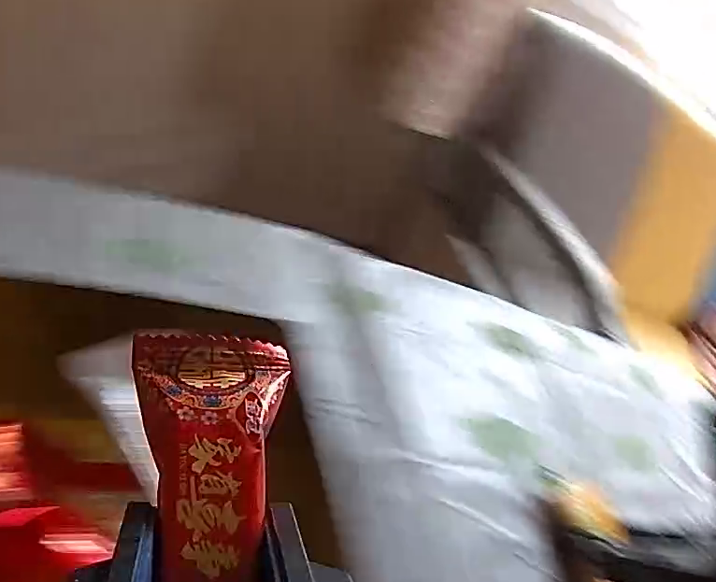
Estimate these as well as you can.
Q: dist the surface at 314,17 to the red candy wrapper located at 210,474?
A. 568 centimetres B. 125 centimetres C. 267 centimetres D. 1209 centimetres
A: B
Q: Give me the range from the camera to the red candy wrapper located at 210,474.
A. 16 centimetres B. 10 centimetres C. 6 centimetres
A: B
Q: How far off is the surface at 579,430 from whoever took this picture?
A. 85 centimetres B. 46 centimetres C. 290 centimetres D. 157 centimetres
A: B
